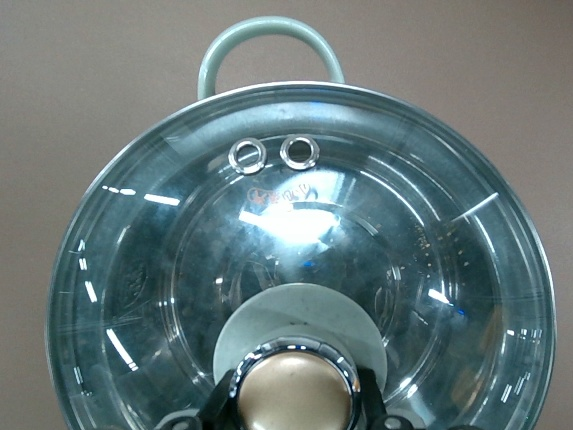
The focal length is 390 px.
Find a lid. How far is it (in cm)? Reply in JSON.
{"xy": [332, 185], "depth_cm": 20.0}
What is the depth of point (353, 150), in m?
0.19
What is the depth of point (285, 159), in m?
0.19
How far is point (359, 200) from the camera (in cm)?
20.4
